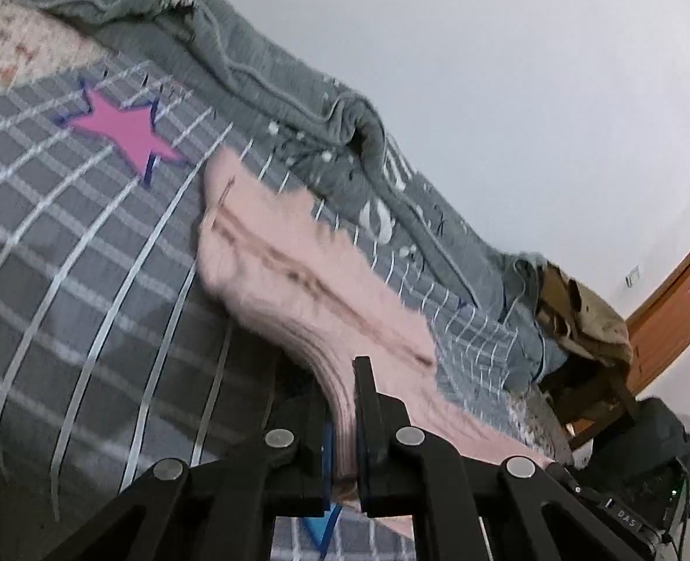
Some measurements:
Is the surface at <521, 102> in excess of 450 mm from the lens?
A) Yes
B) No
A) Yes

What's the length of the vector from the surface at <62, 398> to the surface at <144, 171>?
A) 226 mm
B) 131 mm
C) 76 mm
A) 226 mm

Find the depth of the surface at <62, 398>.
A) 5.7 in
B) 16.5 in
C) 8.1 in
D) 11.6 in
A) 5.7 in

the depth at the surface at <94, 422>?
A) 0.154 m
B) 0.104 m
A) 0.154 m

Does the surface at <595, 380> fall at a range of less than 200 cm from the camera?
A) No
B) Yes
B) Yes

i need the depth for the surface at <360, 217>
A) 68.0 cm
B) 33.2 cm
A) 68.0 cm

